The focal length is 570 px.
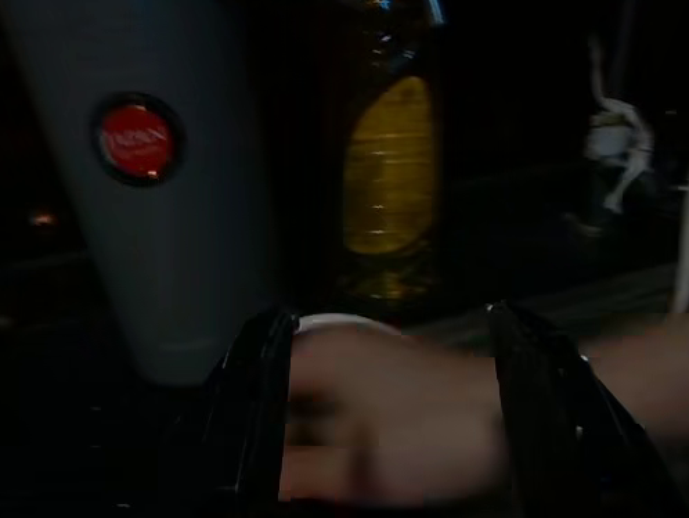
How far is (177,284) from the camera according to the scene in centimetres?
31.2

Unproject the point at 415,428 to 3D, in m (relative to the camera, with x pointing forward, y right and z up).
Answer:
(0.201, 0.025, -0.060)

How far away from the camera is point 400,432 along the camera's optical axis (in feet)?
0.663

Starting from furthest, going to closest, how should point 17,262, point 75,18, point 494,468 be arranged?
point 17,262, point 75,18, point 494,468

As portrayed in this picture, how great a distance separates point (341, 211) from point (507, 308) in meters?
0.317

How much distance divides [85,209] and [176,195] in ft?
0.178

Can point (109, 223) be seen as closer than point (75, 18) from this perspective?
No

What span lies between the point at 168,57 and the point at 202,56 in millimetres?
17

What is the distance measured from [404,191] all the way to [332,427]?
240 mm

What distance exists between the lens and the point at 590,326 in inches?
17.64

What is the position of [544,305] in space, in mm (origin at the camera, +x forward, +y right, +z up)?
(445, 157, -36)

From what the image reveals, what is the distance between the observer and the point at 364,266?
43.8 centimetres

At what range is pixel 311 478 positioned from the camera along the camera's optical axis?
210mm

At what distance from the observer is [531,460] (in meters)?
0.088

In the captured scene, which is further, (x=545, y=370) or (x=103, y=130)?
(x=103, y=130)

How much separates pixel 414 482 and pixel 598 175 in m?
0.363

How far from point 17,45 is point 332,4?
0.591 feet

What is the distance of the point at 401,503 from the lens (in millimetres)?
208

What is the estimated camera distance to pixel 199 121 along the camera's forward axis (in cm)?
27.8

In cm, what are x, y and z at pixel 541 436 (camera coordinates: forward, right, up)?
(8.5, 3.0, -2.7)

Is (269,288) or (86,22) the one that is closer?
(86,22)

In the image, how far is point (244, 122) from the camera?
0.989 ft

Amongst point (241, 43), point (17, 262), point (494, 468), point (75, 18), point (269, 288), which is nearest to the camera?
point (494, 468)
